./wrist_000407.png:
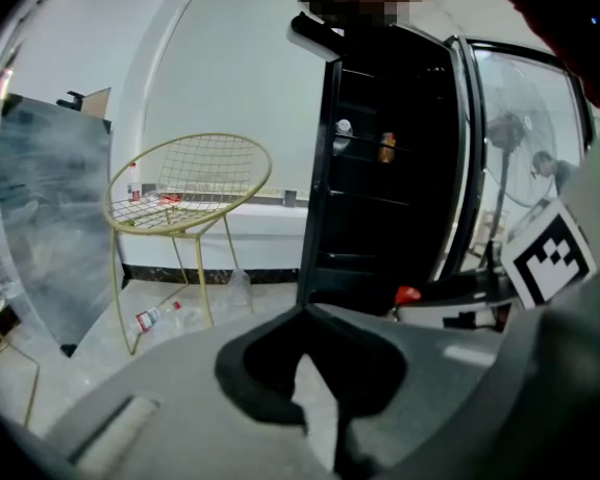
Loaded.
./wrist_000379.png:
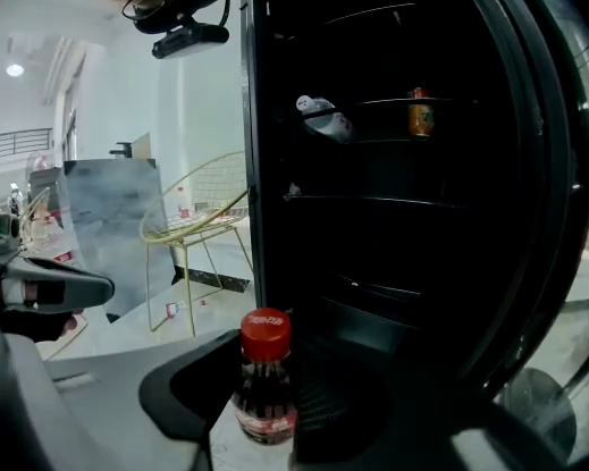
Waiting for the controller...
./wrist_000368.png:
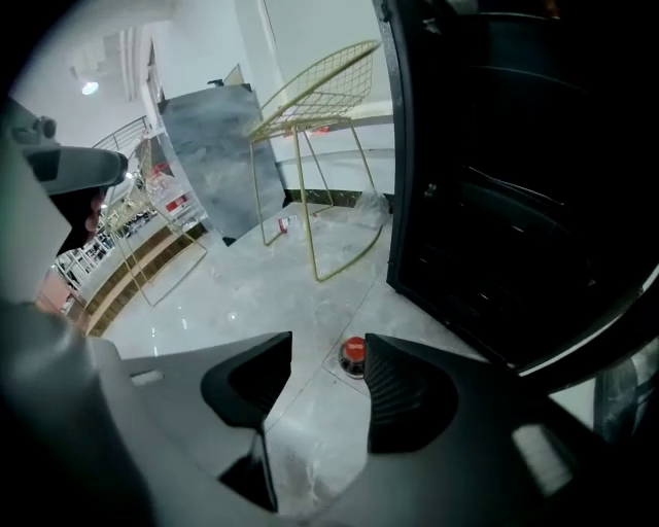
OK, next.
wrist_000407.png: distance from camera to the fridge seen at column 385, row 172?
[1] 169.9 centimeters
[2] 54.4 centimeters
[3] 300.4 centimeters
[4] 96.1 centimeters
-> [2]
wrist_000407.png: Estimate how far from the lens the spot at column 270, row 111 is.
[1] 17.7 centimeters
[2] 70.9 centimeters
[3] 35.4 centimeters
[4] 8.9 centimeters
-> [2]
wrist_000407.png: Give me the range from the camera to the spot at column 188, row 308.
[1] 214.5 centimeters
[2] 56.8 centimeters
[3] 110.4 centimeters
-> [2]
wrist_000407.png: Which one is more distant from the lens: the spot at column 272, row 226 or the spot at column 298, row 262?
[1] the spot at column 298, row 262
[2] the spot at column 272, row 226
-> [1]
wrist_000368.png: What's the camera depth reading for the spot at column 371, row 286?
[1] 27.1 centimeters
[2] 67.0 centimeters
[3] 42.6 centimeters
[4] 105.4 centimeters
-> [3]
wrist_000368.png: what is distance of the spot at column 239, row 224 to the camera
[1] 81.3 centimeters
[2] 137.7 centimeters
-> [1]
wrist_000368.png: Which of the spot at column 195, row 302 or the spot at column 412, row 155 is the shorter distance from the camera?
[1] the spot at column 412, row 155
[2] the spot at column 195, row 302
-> [1]
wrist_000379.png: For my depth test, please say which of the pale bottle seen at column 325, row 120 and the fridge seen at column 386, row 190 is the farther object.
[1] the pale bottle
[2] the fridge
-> [2]
